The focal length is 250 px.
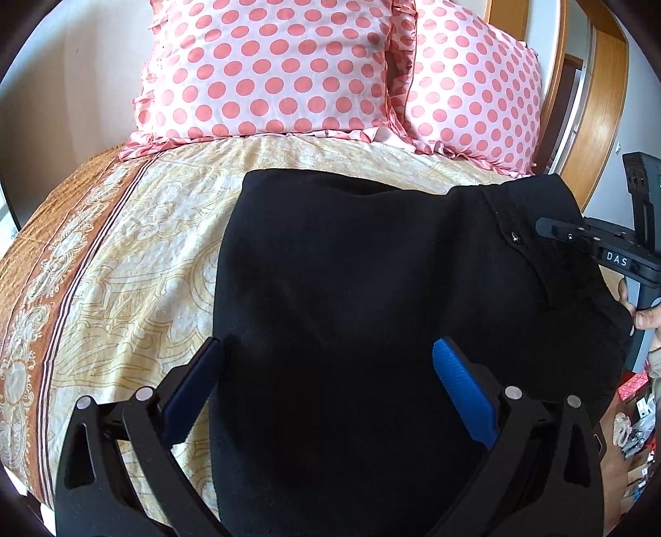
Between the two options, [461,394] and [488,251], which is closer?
[461,394]

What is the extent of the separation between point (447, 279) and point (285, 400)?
10.8 cm

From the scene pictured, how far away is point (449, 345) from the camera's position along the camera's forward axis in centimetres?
9.7

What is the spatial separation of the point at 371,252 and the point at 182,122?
0.378m

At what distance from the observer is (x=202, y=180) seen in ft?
0.771

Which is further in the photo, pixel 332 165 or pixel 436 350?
pixel 332 165

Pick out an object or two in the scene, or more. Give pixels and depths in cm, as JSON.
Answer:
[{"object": "bed", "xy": [124, 256], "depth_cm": 14.9}, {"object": "black pants", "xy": [351, 310], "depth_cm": 12.2}]

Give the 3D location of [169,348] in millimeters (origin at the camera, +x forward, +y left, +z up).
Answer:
(110, 84, -42)

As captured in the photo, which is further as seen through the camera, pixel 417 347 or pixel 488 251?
pixel 488 251

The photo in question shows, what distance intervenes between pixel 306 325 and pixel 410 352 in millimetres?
51

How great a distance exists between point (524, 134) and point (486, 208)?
44.3 cm

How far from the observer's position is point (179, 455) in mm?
72

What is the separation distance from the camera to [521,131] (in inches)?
14.77

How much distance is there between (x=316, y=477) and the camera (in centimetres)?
7.2

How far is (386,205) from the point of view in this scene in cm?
16.2

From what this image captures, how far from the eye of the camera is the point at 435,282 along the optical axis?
0.134 m

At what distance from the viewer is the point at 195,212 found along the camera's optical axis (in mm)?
196

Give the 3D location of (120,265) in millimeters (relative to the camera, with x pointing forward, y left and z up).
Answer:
(142, 156, 3)
